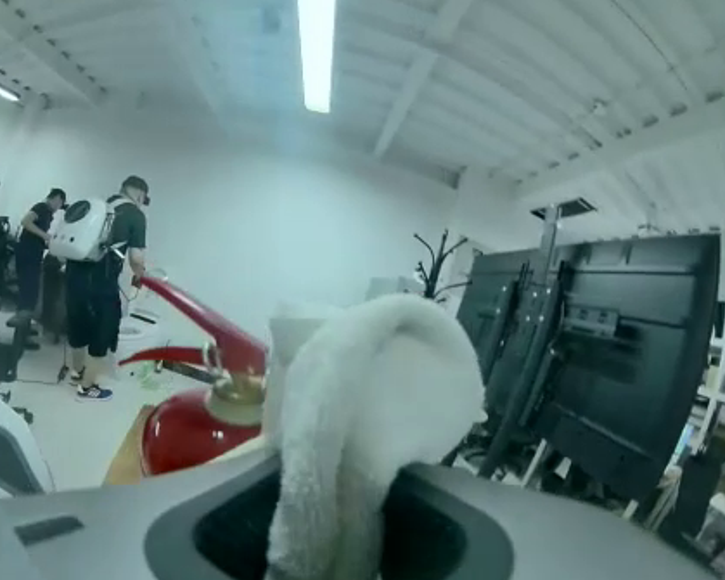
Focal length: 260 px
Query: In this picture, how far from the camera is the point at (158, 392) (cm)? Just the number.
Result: 176
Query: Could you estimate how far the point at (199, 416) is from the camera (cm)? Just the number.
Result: 14
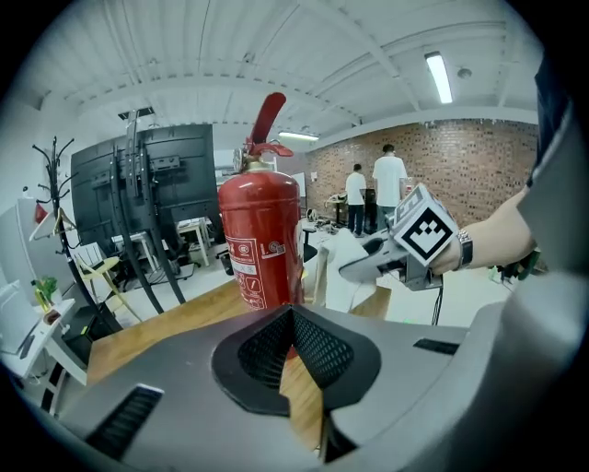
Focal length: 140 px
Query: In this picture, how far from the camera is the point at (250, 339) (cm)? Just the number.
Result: 6
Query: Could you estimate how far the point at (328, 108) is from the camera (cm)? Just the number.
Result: 214
